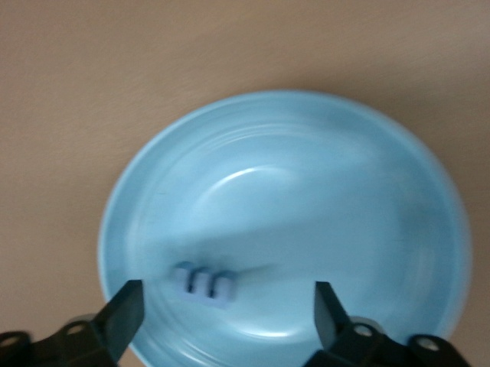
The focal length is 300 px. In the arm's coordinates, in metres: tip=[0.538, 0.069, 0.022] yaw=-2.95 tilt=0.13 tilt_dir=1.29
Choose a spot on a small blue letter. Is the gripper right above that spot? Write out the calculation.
Small blue letter: pixel (204, 281)
Spot straight below the gripper: (232, 282)
Gap right in the picture ≈ -0.017 m
Gap up in the picture ≈ 0.000 m
Picture right, in the arm's axes = (cos(yaw), sin(yaw)) = (cos(-2.95), sin(-2.95)) = (-0.982, -0.190)
Picture up, in the arm's axes = (-sin(yaw), cos(yaw)) = (0.190, -0.982)
Move = gap right · picture right + gap up · picture up = -0.017 · (-0.982, -0.190) + 0.000 · (0.190, -0.982) = (0.017, 0.003) m
New position = tip + move = (0.538, 0.069) + (0.017, 0.003) = (0.555, 0.072) m
Length of the move = √(0.017² + 0.003²) = 0.017 m
Lined up (within 0.02 m)? 0.017 < 0.02, so yes
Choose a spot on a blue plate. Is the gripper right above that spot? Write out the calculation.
Blue plate: pixel (367, 192)
Spot straight below the gripper: (232, 282)
Gap right in the picture ≈ 0.080 m
Gap up in the picture ≈ 0.055 m
Picture right, in the arm's axes = (cos(yaw), sin(yaw)) = (cos(-2.95), sin(-2.95)) = (-0.982, -0.190)
Picture up, in the arm's axes = (-sin(yaw), cos(yaw)) = (0.190, -0.982)
Move = gap right · picture right + gap up · picture up = 0.080 · (-0.982, -0.190) + 0.055 · (0.190, -0.982) = (-0.068, -0.069) m
New position = tip + move = (0.538, 0.069) + (-0.068, -0.069) = (0.470, 0.000) m
Length of the move = √((-0.068)² + (-0.069)²) = 0.097 m
Lined up (within 0.02 m)? 0.097 ≥ 0.02, so no
